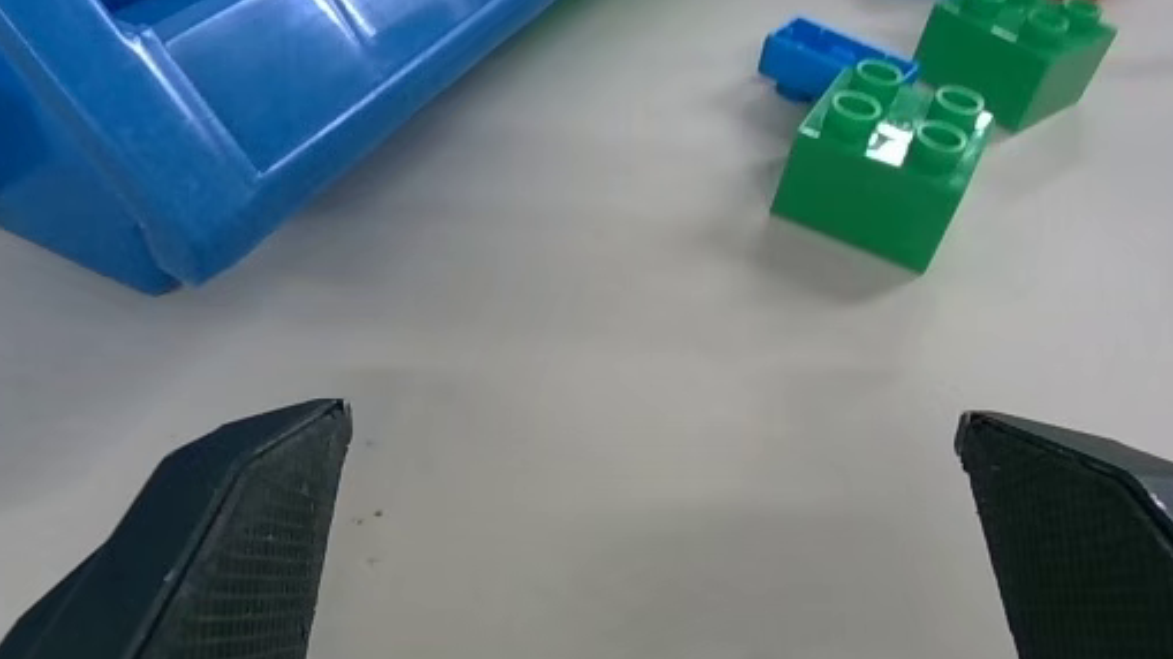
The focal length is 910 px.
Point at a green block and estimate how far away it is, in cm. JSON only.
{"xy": [883, 157], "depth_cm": 16.8}
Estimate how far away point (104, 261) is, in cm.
14.9
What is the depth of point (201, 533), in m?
0.07
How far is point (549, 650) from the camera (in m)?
0.11
